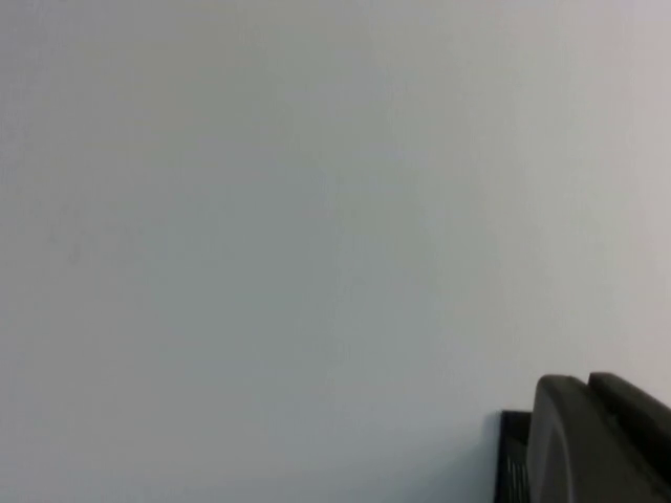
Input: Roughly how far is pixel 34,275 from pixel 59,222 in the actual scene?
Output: 4.5 centimeters
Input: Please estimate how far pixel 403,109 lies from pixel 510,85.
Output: 8.5 centimeters
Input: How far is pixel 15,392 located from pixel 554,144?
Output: 46.1 centimeters
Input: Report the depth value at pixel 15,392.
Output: 49.7 centimeters
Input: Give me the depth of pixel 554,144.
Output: 50.2 centimeters
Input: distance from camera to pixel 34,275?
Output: 49.7 centimeters
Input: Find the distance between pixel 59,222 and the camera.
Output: 49.7 centimeters
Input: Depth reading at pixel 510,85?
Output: 49.9 centimeters
